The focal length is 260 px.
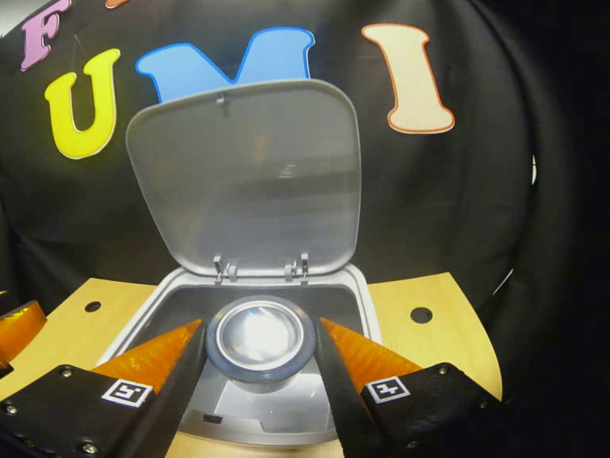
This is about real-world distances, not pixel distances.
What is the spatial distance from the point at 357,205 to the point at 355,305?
0.327 ft

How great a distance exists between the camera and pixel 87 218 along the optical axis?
1.558ft

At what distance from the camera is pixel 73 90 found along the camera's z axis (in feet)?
1.027

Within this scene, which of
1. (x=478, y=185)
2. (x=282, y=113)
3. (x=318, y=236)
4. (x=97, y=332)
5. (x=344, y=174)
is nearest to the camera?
(x=282, y=113)

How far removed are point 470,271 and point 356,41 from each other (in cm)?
72.5

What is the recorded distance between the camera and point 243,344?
0.123m

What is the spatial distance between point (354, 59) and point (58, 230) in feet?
3.006

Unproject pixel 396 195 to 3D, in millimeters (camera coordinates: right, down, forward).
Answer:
(201, -79, 525)

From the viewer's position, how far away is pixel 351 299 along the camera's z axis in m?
0.230

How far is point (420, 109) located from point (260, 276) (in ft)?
1.569

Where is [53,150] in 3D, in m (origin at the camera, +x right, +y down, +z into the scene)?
(-0.629, -0.226, 0.373)

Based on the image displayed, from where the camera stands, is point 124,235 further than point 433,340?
Yes

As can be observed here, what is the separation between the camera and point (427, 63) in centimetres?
38.8

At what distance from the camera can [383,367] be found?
0.311 feet

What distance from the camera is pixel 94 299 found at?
1.666ft

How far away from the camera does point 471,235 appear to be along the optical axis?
0.584 m

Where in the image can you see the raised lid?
(244, 176)

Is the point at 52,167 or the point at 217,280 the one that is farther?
the point at 52,167
